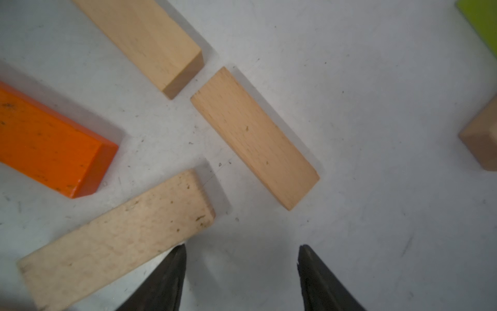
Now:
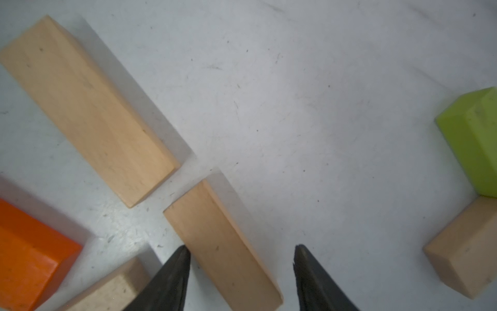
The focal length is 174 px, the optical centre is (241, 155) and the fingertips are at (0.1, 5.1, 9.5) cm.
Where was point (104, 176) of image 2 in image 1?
[135, 61]
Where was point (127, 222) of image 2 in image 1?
[158, 121]
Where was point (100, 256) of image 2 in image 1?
[134, 155]
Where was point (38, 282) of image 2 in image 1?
[83, 162]
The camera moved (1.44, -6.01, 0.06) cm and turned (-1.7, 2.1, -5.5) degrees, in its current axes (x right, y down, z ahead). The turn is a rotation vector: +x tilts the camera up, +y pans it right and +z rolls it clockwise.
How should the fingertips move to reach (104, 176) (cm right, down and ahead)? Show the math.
In image 1: (135, 61)
Lens distortion: small
Corrected for the turn = (135, 61) rotated by (1.7, -2.1, 5.5) degrees = (134, 41)
Parallax in y = 41 - 176 = -135 px
Pixels from centre = 41 - 155 = -114 px
Depth = (focal length × move down - pixels from centre × move ahead) / parallax = (174 × (-6.01) - (-114) × 0.06) / (-135) = (-1045.74 - (-6.84)) / (-135) = -1038.9 / (-135) = 7.7 cm
Right of the camera = (x - centre x) × depth / focal length = (104 - 241) × 7.7 / 174 = -6.1 cm
Down from the camera = (y - centre y) × depth / focal length = (176 - 155) × 7.7 / 174 = 0.9 cm
From the fingertips = (right, down, depth) - fingertips = (-6.1, 0.9, 7.7) - (0.1, 5.1, 9.5) = (-6.2, -4.2, -1.8) cm
Between the fingers? no
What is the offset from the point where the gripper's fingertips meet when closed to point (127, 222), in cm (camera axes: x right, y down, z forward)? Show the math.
In image 1: (158, 121)
Lens distortion: small
Corrected for the turn = (158, 121) rotated by (1.7, -2.1, 5.5) degrees = (153, 107)
Parallax in y = 107 - 222 = -115 px
Pixels from centre = 107 - 155 = -48 px
Depth = (focal length × move down - pixels from centre × move ahead) / parallax = (174 × (-6.01) - (-48) × 0.06) / (-115) = (-1045.74 - (-2.88)) / (-115) = -1042.86 / (-115) = 9.1 cm
Right of the camera ≈ -6.0 cm
Down from the camera ≈ 3.3 cm
From the fingertips = (right, down, depth) - fingertips = (-6.0, 3.3, 9.1) - (0.1, 5.1, 9.5) = (-6.1, -1.8, -0.4) cm
Between the fingers? no
